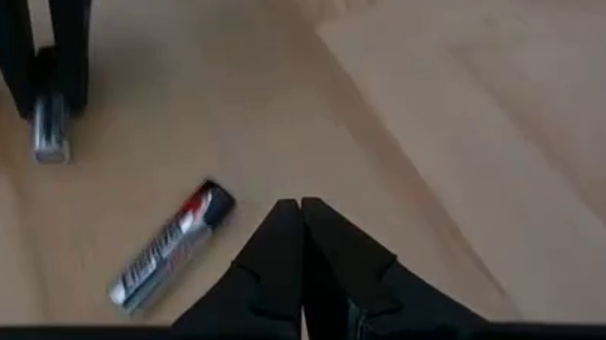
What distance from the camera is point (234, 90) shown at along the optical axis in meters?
0.20

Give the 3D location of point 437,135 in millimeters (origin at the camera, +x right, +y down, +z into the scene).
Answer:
(51, -14, 192)

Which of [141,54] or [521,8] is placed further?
[521,8]

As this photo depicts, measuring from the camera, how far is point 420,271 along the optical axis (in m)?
0.17

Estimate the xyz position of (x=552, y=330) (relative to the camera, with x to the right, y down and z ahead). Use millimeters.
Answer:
(18, 12, 38)

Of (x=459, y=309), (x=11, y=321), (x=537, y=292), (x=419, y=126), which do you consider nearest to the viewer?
(x=459, y=309)

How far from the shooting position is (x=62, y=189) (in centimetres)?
16.8

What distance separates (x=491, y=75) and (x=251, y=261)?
167 mm

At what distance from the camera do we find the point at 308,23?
215 millimetres

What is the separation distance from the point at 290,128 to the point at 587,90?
123 millimetres

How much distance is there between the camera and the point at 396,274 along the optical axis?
0.239 ft

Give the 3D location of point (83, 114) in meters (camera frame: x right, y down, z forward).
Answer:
(-0.088, -0.022, 0.184)

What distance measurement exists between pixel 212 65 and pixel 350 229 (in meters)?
0.13

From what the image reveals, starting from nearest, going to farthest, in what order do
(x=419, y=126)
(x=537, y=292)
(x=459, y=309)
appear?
(x=459, y=309) → (x=537, y=292) → (x=419, y=126)

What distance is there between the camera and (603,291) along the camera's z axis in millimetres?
169

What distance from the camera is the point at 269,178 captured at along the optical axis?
0.583 feet

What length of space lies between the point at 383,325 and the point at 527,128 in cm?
16.1

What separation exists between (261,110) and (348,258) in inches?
4.79

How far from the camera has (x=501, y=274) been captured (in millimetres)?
169

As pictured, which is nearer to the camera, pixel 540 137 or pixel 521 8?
pixel 540 137

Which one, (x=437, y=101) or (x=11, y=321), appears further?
(x=437, y=101)

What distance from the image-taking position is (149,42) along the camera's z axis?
0.20 meters
